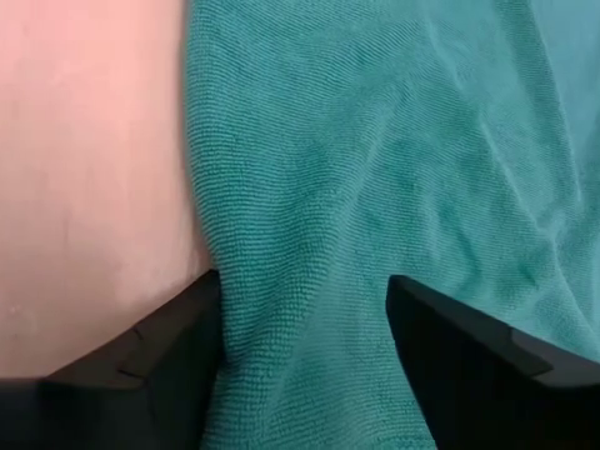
pixel (x=426, y=264) z-depth:
5.2 inches.
lens-to-pixel (x=389, y=156) distance:
5.1 inches.
sensor-to-pixel (x=589, y=190) distance:
7.8 inches.
sensor-to-pixel (x=506, y=330) distance:
3.0 inches.
depth to pixel (x=171, y=164):
3.6 inches.
distance camera to pixel (x=120, y=218):
3.3 inches.
pixel (x=8, y=334) observed depth:
2.9 inches.
